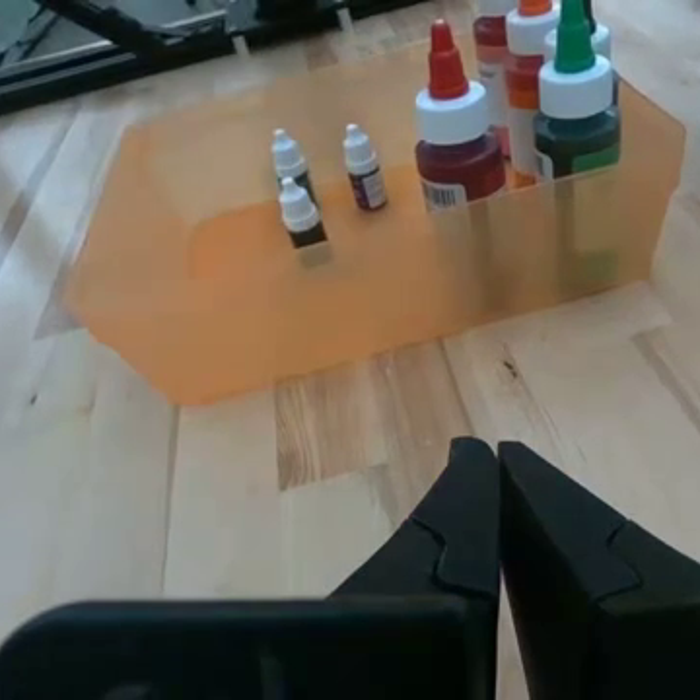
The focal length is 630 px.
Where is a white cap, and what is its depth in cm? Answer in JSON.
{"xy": [300, 214], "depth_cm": 31.8}
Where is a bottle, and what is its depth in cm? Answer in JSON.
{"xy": [459, 158], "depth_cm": 23.6}
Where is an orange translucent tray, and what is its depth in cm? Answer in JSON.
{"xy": [230, 312], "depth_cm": 24.7}
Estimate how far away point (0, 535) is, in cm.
25.1
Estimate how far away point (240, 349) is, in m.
0.263
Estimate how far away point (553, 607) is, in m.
0.071
